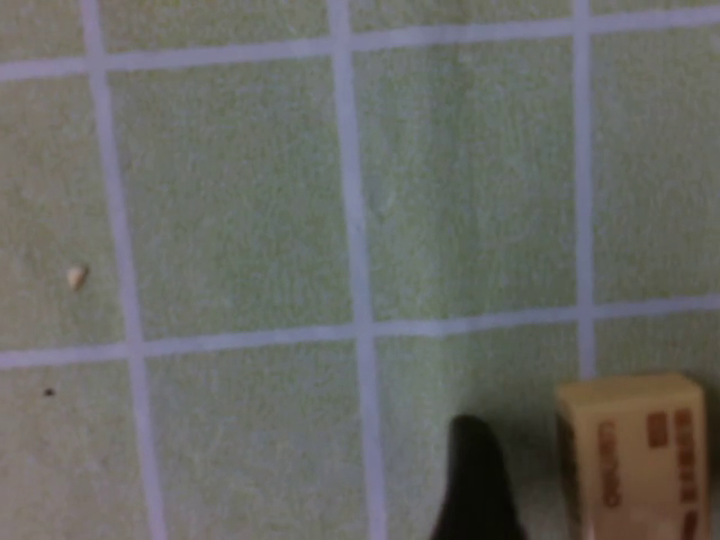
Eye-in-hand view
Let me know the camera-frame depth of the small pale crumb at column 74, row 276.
5.0in
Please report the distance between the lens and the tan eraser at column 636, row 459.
4.8in
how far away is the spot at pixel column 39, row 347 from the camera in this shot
5.1in
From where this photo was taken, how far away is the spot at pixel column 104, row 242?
5.0in
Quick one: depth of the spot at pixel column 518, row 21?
4.9in
